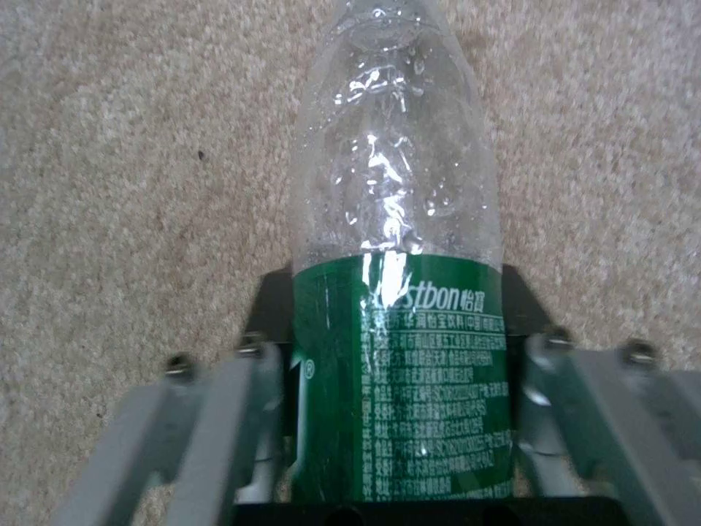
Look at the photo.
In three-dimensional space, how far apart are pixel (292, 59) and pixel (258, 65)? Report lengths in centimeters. My estimate is 1.5 cm.
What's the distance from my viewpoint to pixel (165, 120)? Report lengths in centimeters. It's roughly 15.7 cm from the lens.
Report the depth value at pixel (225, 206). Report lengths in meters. It's 0.149 m away.
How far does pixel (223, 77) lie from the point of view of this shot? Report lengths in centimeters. About 15.7 cm from the camera.
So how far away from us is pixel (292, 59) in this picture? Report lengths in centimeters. I'd say 15.5 cm.
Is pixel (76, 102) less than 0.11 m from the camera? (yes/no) No
